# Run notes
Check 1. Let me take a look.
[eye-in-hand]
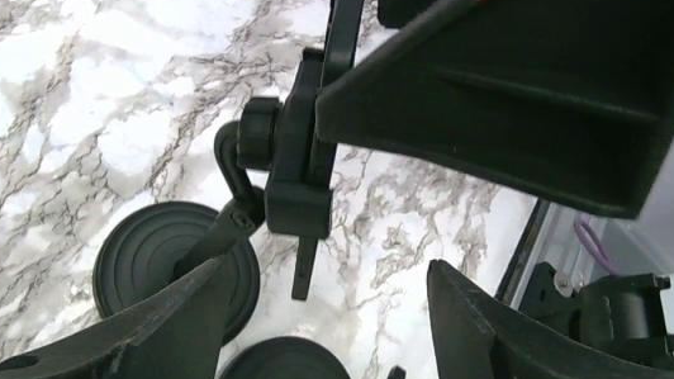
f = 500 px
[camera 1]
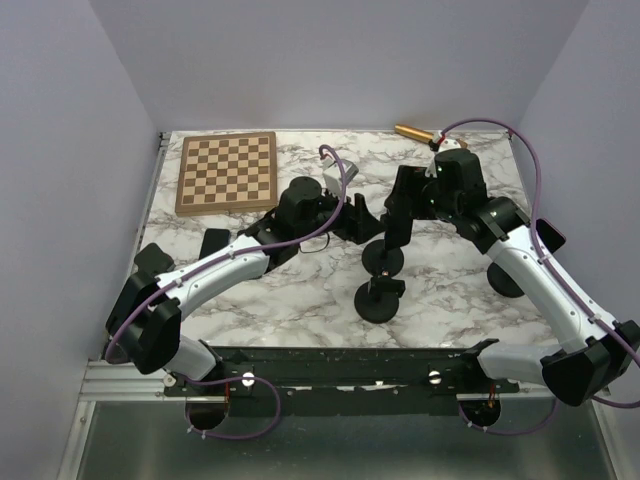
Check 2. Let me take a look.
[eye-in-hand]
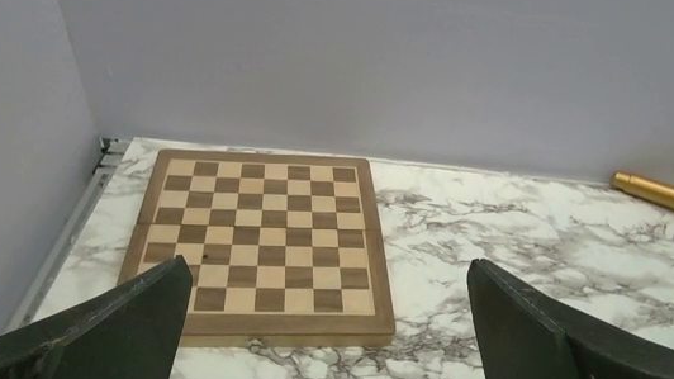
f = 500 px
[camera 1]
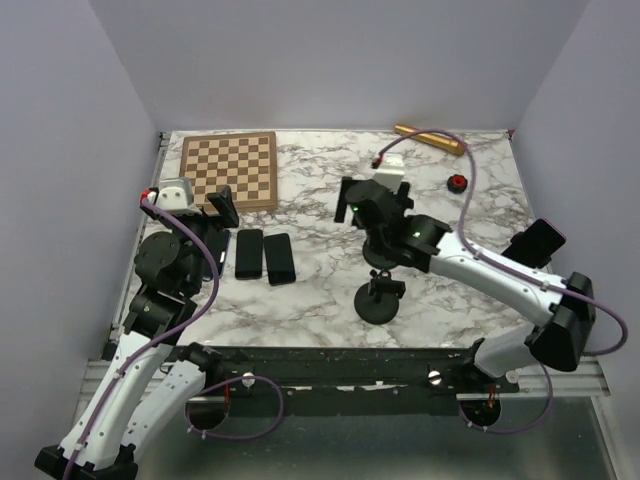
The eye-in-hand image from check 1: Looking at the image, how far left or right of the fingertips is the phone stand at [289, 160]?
Left by 14 mm.
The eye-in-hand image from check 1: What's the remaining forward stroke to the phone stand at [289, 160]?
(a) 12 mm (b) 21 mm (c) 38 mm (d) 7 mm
c
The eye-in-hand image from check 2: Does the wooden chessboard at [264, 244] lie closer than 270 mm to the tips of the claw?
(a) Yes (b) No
b
